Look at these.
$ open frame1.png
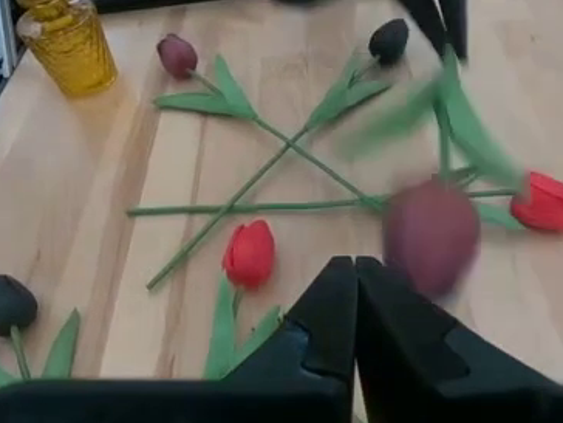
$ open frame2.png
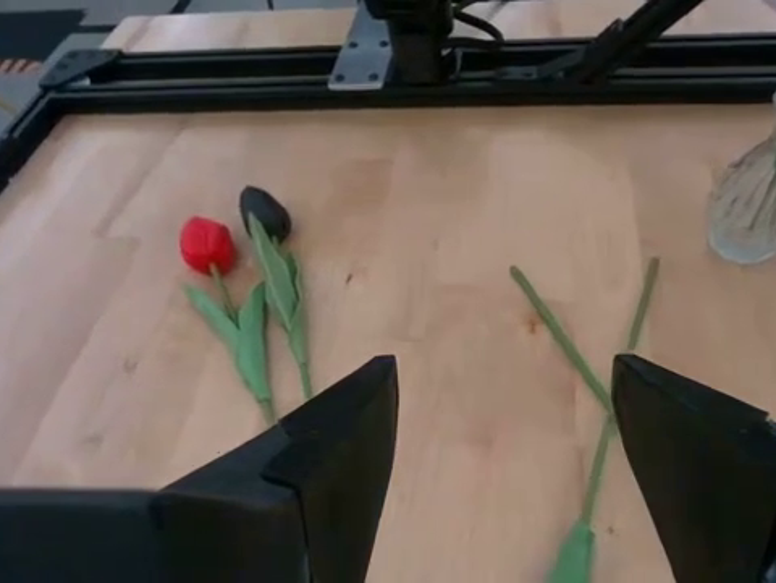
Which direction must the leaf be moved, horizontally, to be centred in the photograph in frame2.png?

Right

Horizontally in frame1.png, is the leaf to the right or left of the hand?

Left

